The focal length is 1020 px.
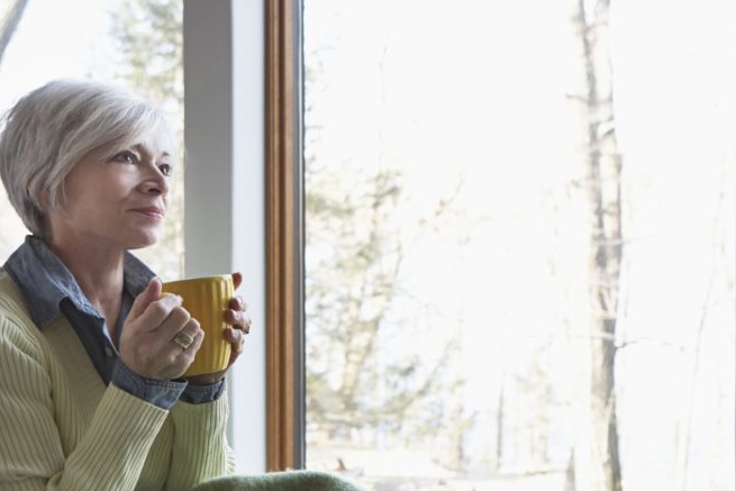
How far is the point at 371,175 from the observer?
1957 mm

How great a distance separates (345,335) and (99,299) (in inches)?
24.0

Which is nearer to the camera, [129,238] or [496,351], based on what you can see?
[129,238]

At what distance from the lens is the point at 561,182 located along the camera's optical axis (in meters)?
1.73

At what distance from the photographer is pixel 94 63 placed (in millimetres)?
2322

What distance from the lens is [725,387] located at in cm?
159

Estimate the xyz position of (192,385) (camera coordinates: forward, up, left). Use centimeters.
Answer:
(147, -20, 25)

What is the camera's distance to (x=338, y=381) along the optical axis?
202 cm

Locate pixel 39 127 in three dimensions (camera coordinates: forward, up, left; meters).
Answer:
(1.46, 0.17, 0.47)

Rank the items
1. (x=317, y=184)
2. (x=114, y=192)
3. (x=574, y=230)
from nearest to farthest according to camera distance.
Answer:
(x=114, y=192) < (x=574, y=230) < (x=317, y=184)

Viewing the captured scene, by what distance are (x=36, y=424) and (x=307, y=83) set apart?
3.28 ft

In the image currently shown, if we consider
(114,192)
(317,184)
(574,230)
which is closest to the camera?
(114,192)

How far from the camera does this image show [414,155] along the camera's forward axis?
190cm

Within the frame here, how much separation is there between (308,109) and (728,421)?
1.00 meters

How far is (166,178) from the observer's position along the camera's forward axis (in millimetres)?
1524

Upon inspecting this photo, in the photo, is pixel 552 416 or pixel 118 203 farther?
pixel 552 416

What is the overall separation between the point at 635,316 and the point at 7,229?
1592 mm

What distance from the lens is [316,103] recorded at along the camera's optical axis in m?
2.04

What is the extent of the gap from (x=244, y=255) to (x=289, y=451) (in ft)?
1.35

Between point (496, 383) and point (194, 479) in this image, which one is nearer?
point (194, 479)

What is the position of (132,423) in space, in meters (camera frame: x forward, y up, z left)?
(1.26, -0.22, 0.29)

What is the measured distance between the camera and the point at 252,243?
2032mm

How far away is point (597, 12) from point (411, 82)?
378mm
